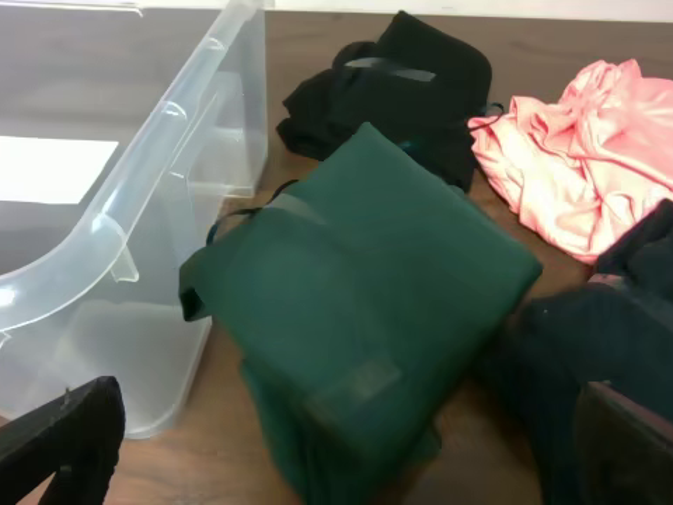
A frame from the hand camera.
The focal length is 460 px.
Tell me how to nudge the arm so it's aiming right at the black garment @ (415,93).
Correction is 5.0 cm to the right and 3.7 cm up.

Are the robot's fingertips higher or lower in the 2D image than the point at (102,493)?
The robot's fingertips are higher in the 2D image.

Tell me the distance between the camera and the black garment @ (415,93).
About 34.7 cm from the camera.

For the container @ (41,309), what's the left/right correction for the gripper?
Best guess: 7.4 cm to the left.

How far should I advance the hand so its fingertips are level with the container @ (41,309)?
About 2.1 cm, forward only.

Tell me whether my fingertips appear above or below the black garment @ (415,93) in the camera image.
The fingertips appear below the black garment @ (415,93) in the camera image.

